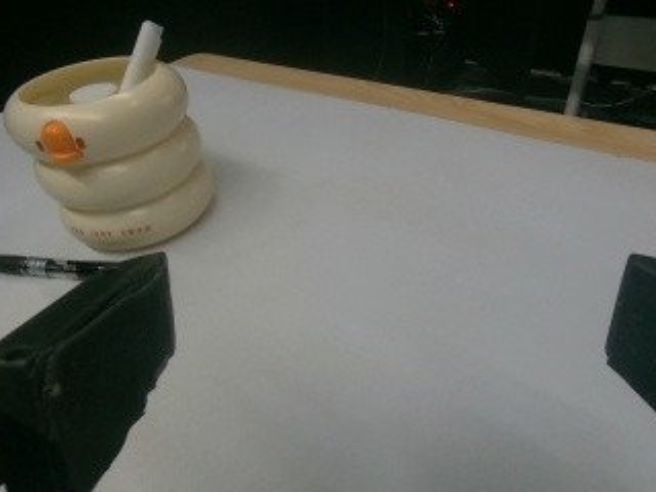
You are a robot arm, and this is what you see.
[INFO] point [597, 74] z distance from camera: 165.5 centimetres
[INFO] measured depth of point [425, 121]: 40.3 centimetres
[INFO] point [201, 339]–point [568, 331] distance: 18.7 centimetres
[INFO] 3D distance between point [201, 331] and point [130, 173]: 10.1 centimetres
